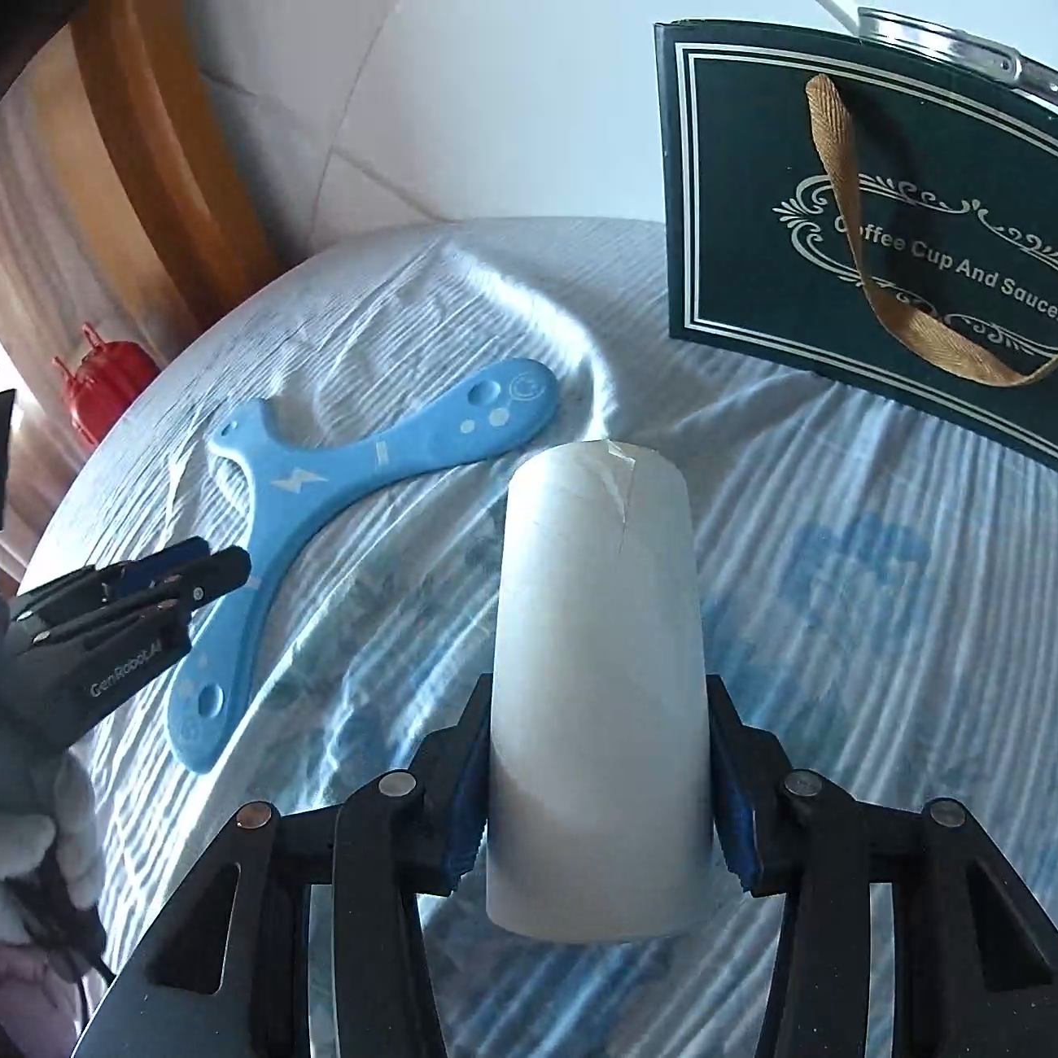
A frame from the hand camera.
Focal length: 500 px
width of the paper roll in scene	0.044 metres
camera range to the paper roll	0.081 metres
